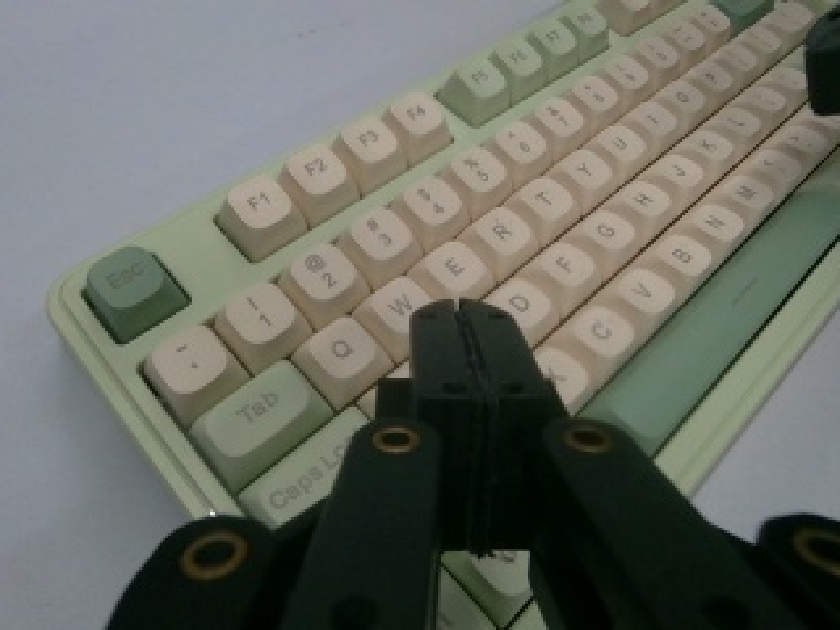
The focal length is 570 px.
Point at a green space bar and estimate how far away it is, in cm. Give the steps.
Location: (657, 387)
Endpoints: (699, 293), (748, 340)
Size in pixels = sqrt((748 - 699)^2 + (340 - 293)^2) = 68 px
True size ≈ 1.7 cm
Depth = focal length * true size / size in pixels = 570 * 1.7 / 68 = 14.2 cm
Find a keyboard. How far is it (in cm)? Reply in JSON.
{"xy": [607, 182], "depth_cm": 17.0}
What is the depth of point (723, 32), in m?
0.215
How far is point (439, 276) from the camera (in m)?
0.146
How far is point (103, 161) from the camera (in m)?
0.207
